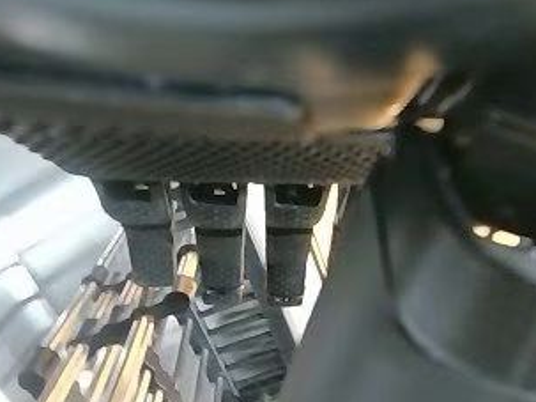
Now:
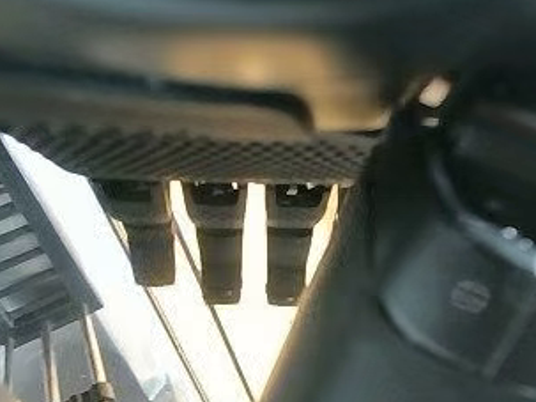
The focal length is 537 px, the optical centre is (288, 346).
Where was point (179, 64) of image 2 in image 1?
moved
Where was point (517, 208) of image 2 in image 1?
on the gripper
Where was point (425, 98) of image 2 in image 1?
moved
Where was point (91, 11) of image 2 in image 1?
on the gripper
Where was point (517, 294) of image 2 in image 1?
on the gripper
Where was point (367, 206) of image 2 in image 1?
on the gripper
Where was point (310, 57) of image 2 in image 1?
moved
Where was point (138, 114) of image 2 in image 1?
on the gripper
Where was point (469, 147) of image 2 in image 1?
on the gripper
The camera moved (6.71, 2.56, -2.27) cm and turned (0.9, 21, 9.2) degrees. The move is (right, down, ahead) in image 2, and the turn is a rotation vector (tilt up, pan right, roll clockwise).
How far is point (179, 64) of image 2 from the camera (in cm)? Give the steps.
Same point in image 1: it moved, so can't triangulate
Estimated depth ≈ 5.6 cm
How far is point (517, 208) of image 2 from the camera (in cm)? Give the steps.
Same point in image 1: it moves with the camera, so can't triangulate
Estimated depth ≈ 5.4 cm
